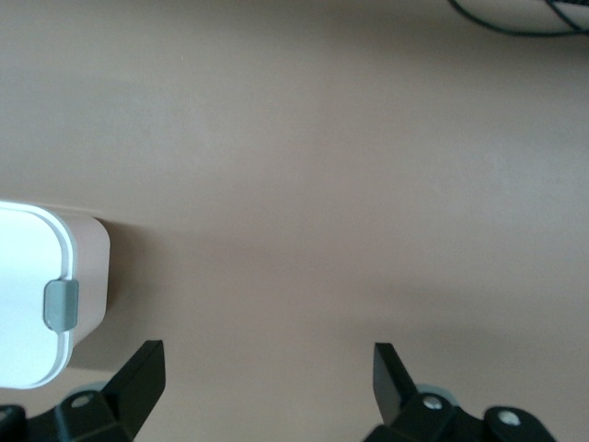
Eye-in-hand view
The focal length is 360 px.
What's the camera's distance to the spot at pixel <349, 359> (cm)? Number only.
59.9
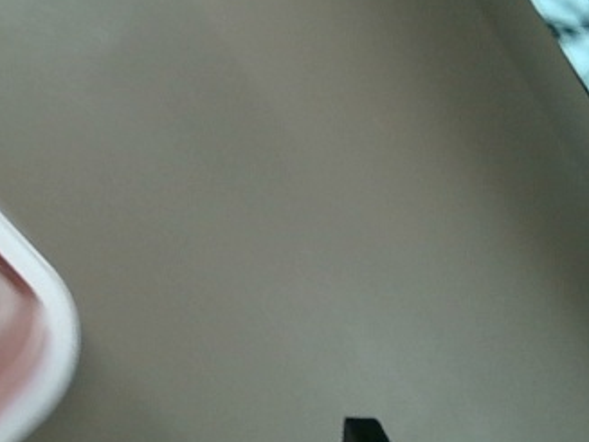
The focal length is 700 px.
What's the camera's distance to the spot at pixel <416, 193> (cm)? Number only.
58.9
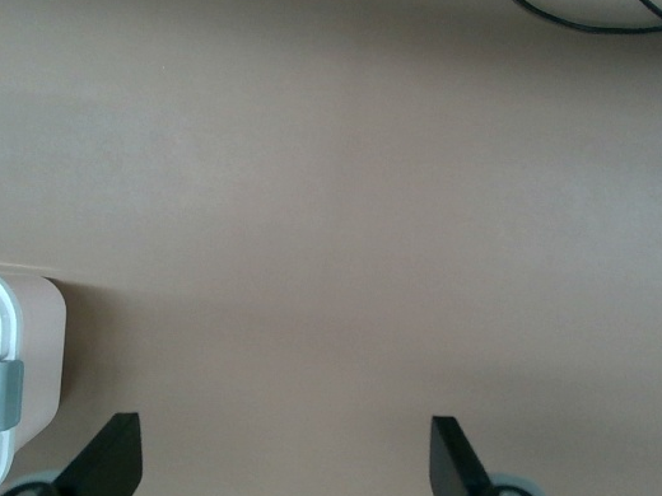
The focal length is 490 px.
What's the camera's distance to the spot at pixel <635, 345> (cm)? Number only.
60.2
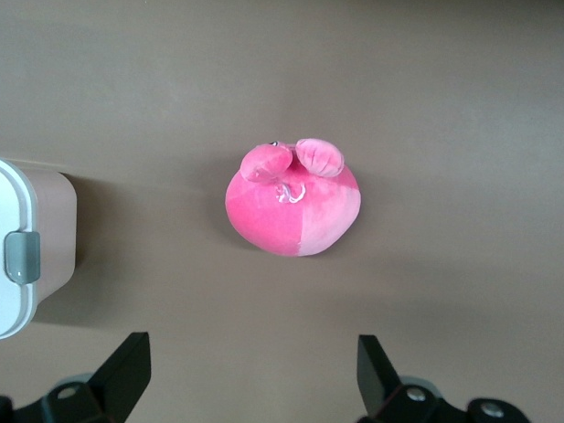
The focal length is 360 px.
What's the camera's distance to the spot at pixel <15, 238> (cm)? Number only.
41.6
